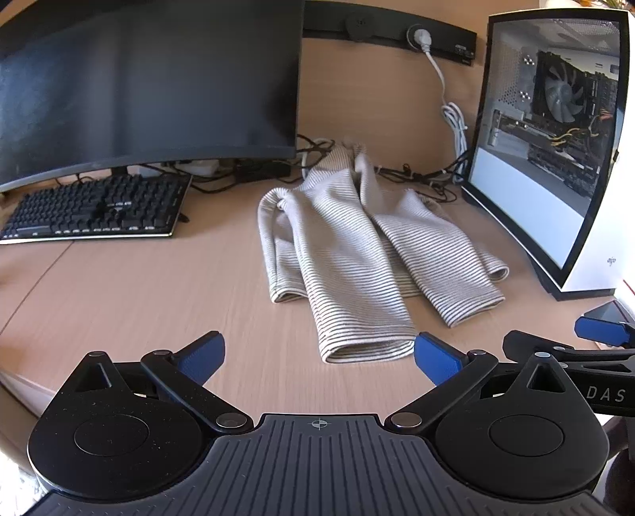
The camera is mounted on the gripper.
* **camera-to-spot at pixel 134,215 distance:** 14.5 inches
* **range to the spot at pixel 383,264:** 12.0 inches
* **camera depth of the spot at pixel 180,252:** 13.9 inches
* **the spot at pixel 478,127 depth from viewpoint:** 19.0 inches
